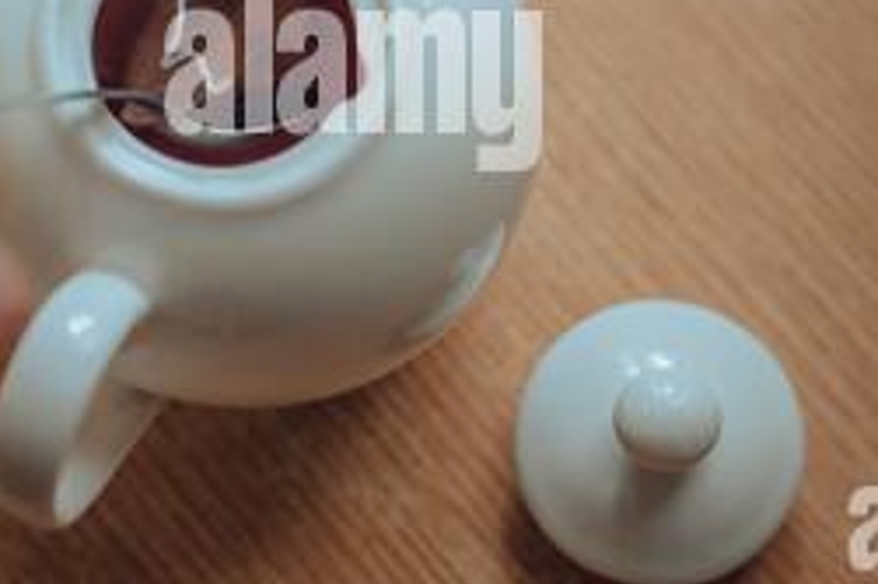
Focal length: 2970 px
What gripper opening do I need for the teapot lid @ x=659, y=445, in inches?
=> 2.5
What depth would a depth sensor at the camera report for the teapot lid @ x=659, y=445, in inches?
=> 24.4
